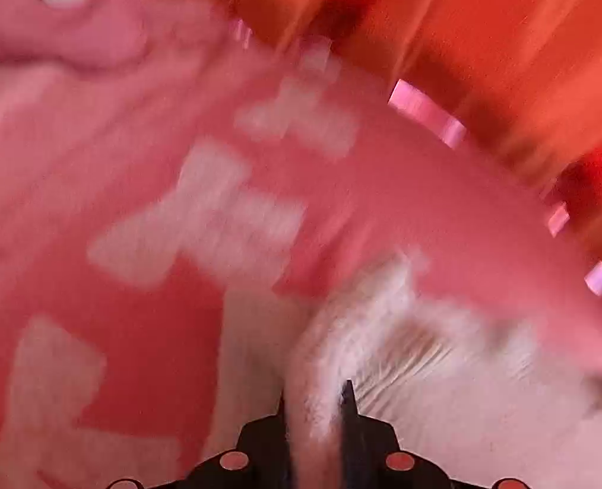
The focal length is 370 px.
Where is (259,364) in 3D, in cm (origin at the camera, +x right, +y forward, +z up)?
(-1.7, 14.5, -4.9)

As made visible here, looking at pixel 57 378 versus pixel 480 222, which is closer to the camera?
pixel 57 378

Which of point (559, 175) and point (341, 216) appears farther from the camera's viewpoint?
point (559, 175)

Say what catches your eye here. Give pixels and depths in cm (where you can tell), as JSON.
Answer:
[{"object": "cream knit garment", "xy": [467, 415], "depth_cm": 16.6}, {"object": "pink pillow", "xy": [46, 12]}]

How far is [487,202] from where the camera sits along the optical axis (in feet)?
1.06

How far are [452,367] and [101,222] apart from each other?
19.8cm

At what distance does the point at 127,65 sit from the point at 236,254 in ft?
0.62

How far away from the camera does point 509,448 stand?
16.2 cm

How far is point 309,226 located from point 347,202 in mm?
41

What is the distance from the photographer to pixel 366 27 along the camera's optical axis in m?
0.31

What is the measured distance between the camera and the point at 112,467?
0.335 ft

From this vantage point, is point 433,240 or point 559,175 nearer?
point 433,240

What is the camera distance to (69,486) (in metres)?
0.09

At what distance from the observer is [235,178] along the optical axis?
217 millimetres

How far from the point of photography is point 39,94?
19.4cm

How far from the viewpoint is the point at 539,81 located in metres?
0.28

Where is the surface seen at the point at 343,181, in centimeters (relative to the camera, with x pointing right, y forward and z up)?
(2.9, 25.4, 4.5)

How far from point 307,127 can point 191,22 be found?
165 millimetres
